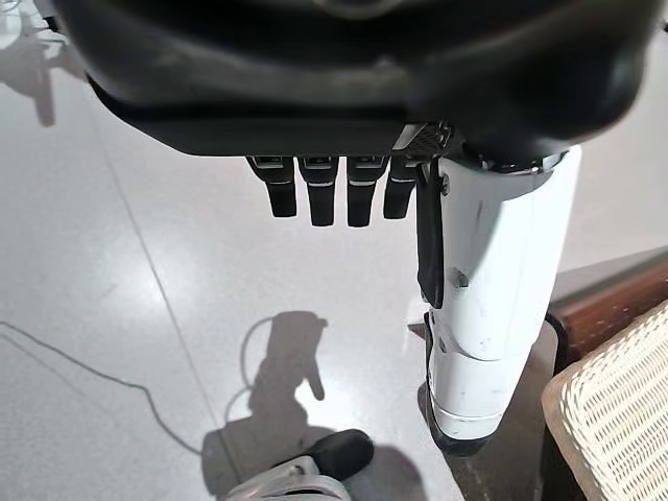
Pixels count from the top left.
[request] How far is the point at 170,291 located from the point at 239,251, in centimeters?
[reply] 14.8 centimeters
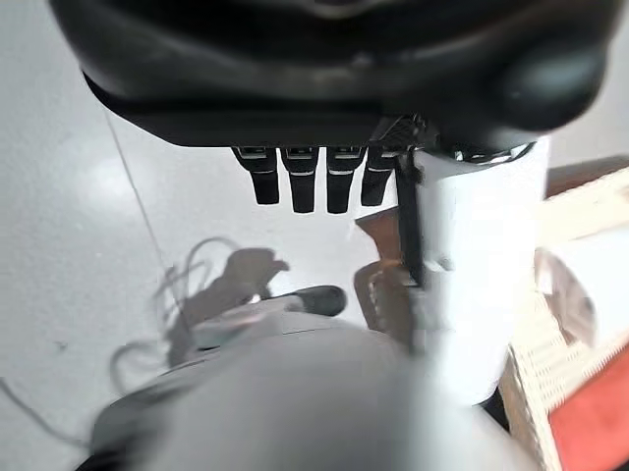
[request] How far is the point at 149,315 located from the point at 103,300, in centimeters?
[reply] 7.9 centimeters
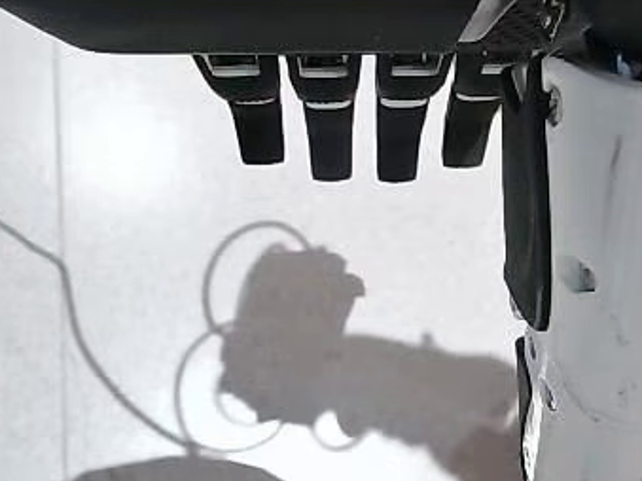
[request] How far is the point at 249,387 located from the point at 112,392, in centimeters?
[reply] 10.9 centimeters
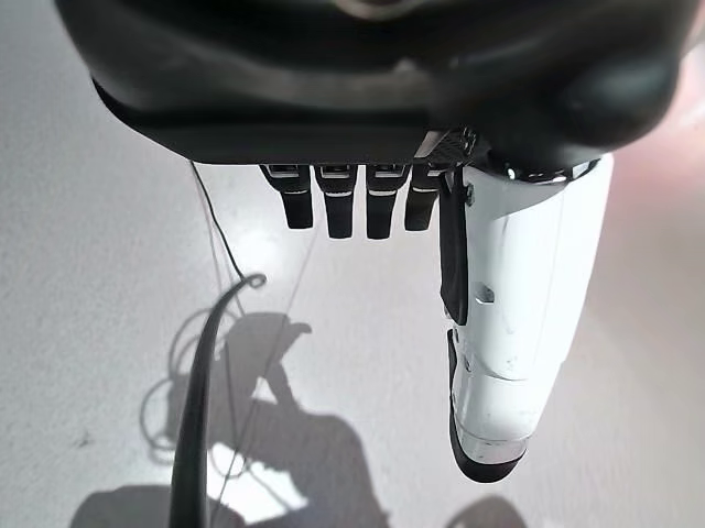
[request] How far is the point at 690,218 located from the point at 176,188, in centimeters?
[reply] 123.3 centimeters
